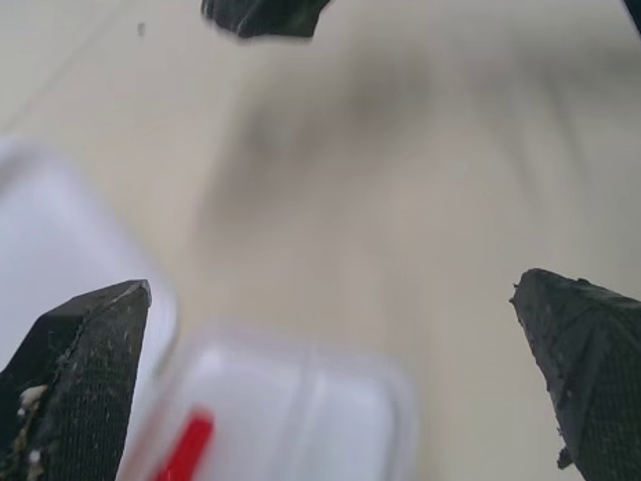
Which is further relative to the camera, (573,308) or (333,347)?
(333,347)

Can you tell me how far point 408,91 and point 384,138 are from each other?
5.9 cm

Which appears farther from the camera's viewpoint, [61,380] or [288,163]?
[288,163]

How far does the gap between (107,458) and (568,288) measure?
7.7 cm

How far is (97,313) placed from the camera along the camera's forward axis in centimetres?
7.8

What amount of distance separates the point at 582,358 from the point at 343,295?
0.548 feet

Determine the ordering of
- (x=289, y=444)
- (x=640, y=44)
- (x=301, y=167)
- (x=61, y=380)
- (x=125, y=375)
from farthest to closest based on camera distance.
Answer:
(x=640, y=44), (x=301, y=167), (x=289, y=444), (x=125, y=375), (x=61, y=380)

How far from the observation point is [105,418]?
3.05 inches

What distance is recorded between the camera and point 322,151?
33.1 cm

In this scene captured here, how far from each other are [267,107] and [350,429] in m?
0.237

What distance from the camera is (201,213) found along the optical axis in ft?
0.957

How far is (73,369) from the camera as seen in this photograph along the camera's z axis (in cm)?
6.7

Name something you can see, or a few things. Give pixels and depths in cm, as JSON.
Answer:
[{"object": "red cap", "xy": [178, 460], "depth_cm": 18.7}]

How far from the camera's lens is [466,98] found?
0.372m

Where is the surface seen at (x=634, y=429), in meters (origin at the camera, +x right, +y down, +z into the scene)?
(0.041, 0.024, 0.071)

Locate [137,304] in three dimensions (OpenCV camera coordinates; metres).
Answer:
(-0.033, 0.012, 0.095)

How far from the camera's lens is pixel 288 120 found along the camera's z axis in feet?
1.168

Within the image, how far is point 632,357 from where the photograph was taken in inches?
2.85
